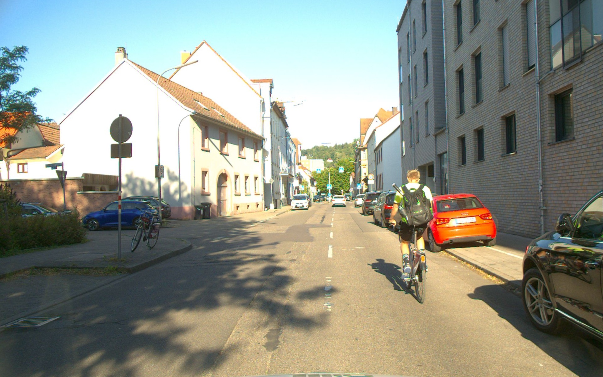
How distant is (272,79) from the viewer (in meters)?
57.4

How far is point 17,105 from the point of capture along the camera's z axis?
17.2m

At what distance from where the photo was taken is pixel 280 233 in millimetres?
20988

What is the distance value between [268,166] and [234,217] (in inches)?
601

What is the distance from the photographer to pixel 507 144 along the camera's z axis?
674 inches

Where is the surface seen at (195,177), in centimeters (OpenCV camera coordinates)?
(-740, -47, 3393)

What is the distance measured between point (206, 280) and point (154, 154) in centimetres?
2576

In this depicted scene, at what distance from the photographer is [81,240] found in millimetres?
17623

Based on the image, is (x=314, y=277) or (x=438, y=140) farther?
(x=438, y=140)

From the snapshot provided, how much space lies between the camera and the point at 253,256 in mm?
13119

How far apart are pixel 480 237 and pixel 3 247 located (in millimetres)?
12582

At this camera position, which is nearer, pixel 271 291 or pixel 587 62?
pixel 271 291

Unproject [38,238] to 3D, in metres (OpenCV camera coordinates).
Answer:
(-8.27, 1.56, 15.64)

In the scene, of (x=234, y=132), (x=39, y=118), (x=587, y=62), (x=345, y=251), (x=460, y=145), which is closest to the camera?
(x=587, y=62)

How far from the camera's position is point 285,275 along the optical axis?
964cm

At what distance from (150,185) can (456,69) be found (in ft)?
68.3

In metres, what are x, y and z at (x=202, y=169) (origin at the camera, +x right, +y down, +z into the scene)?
(-7.17, -1.06, 35.08)

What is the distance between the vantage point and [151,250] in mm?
14868

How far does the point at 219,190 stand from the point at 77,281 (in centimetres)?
2868

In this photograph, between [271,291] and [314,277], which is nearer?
[271,291]

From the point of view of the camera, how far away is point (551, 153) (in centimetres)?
1337

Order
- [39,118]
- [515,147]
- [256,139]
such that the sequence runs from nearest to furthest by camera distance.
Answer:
[515,147]
[39,118]
[256,139]

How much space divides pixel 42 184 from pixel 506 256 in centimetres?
2669
